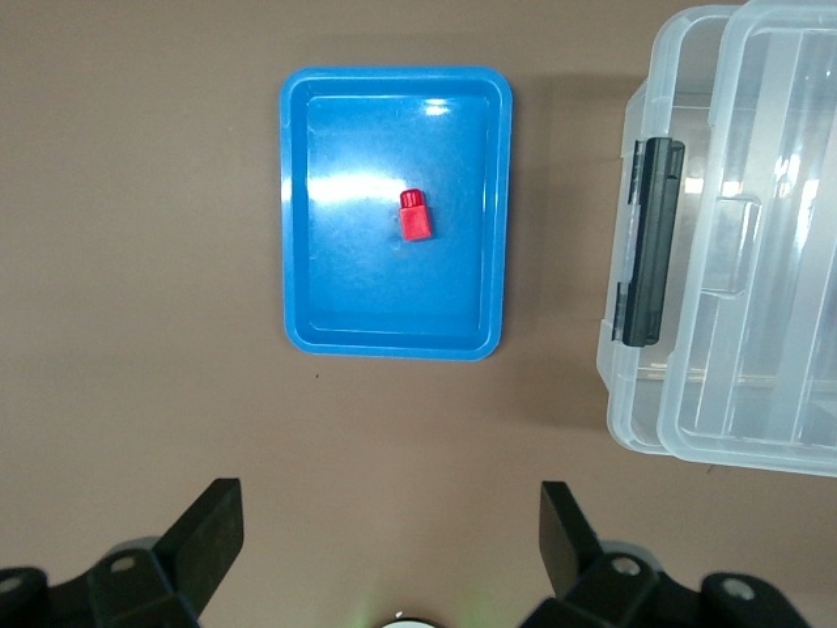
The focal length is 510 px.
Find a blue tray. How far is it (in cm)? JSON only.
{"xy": [298, 223], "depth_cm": 61.2}
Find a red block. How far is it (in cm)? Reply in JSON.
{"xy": [416, 217], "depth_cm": 58.5}
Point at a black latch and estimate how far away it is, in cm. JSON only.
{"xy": [648, 241], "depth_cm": 43.2}
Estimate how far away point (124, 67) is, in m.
0.610
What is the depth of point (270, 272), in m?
0.642
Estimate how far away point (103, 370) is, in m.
0.686
